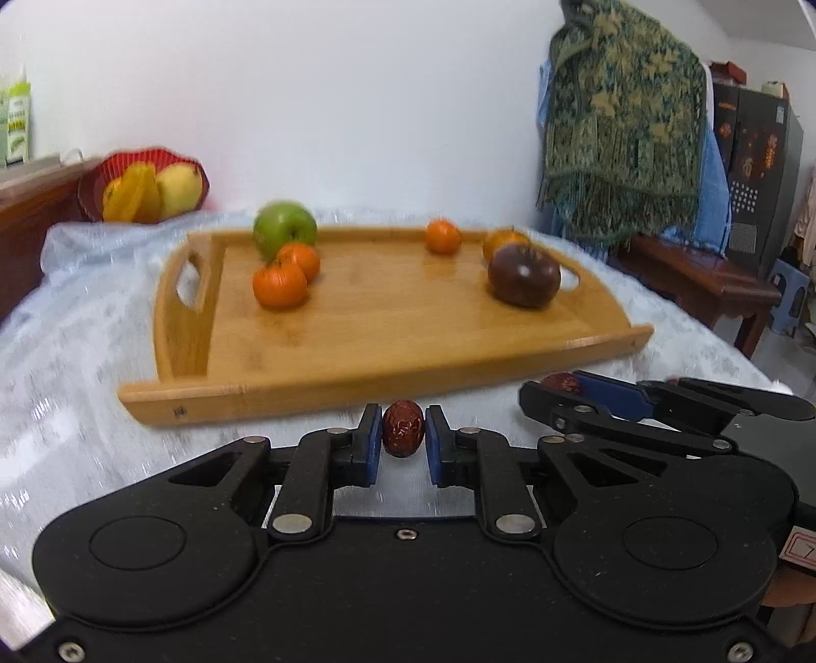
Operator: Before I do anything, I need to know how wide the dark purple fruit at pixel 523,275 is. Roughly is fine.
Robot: About 0.06 meters
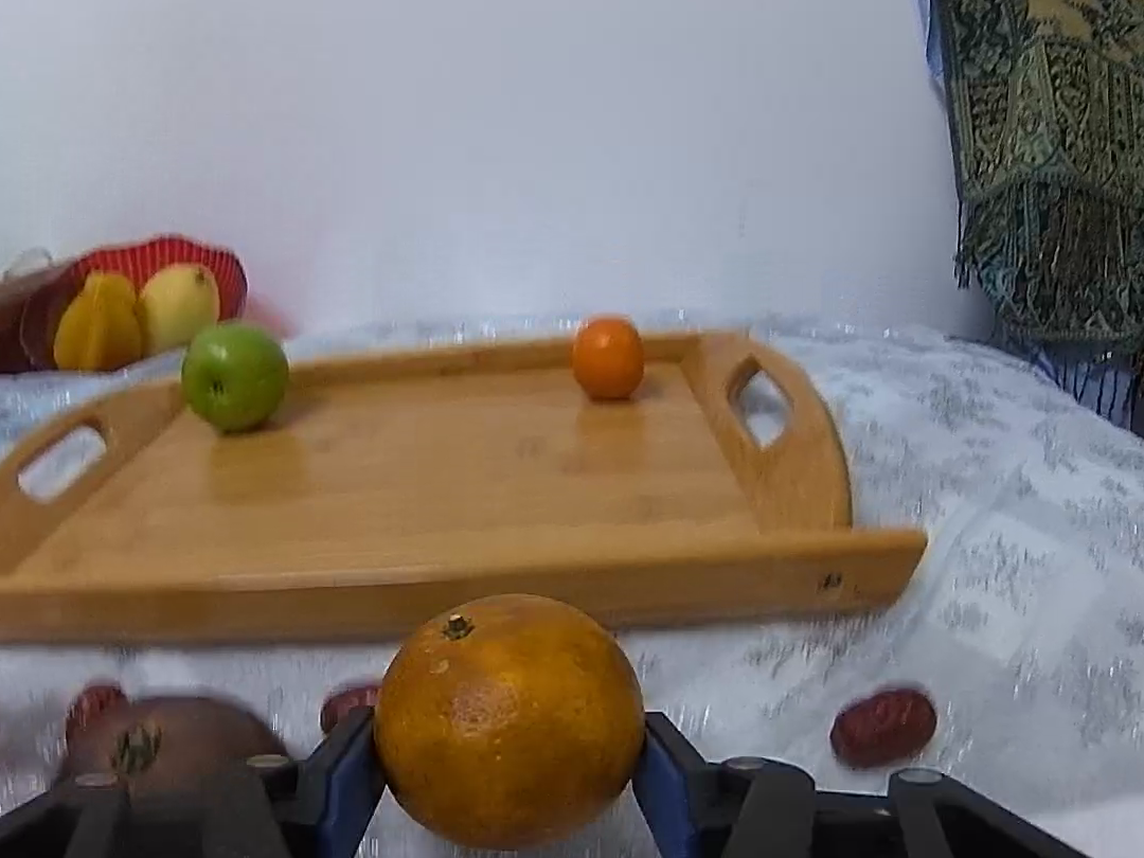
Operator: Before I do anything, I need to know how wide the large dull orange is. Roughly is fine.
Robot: About 0.04 meters
